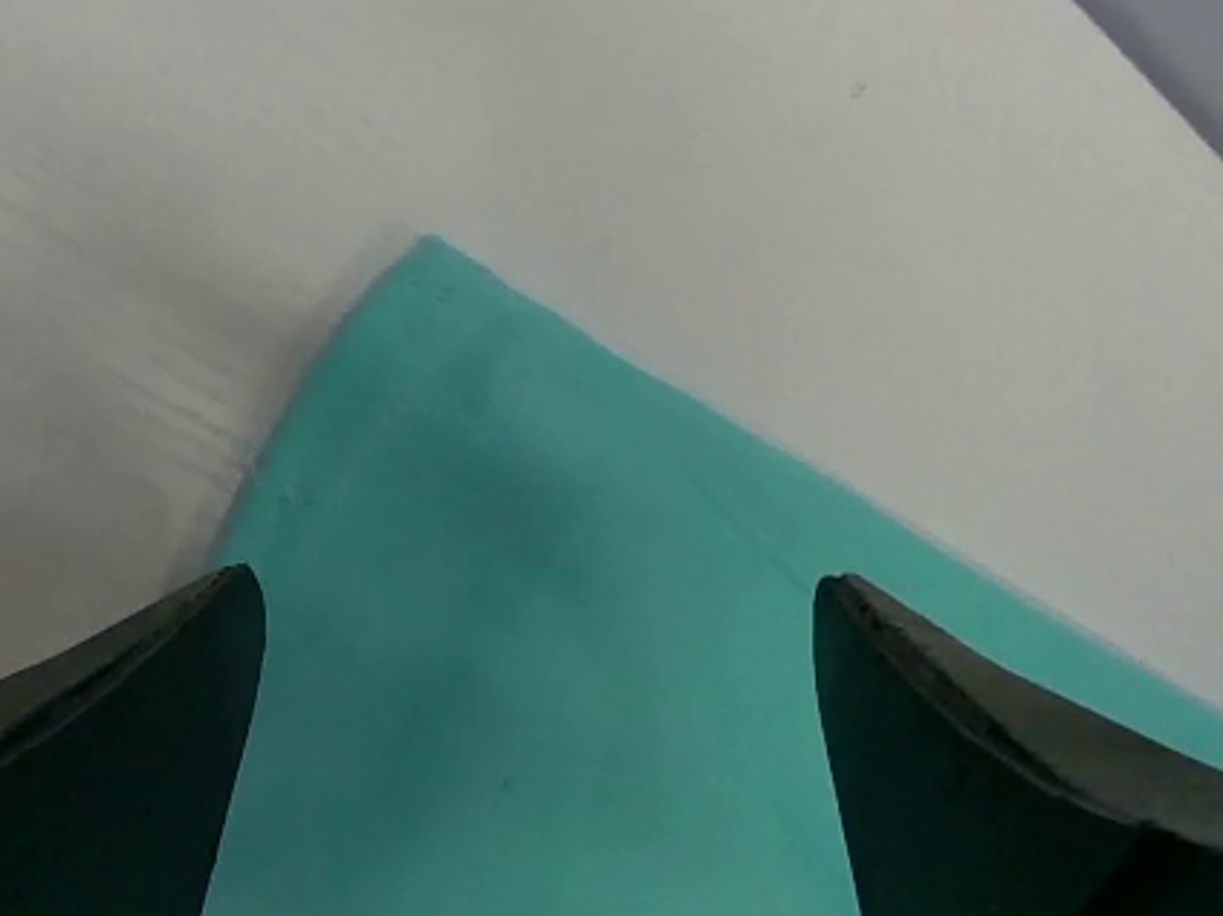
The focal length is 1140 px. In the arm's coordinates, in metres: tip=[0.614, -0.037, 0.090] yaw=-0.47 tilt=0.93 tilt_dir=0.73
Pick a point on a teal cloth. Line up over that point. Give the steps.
Teal cloth: at (536, 897)
Going straight down, the gripper lands at: (396, 543)
Offset right in the image: about 0.030 m
Offset up in the image: about -0.072 m
Image right, in the arm's axes = (cos(yaw), sin(yaw)) = (cos(-0.47), sin(-0.47)) = (0.892, -0.453)
Image up, in the arm's axes = (-sin(yaw), cos(yaw)) = (0.453, 0.892)
Move = offset right * image right + offset up * image up = 0.030 * (0.892, -0.453) + (-0.072) * (0.453, 0.892) = (-0.006, -0.078) m
New position = tip + move = (0.614, -0.037) + (-0.006, -0.078) = (0.608, -0.115) m
Length of the move = sqrt((-0.006)^2 + (-0.078)^2) = 0.078 m
Lined up before the move (within 0.02 m)? 0.078 >= 0.02, so no
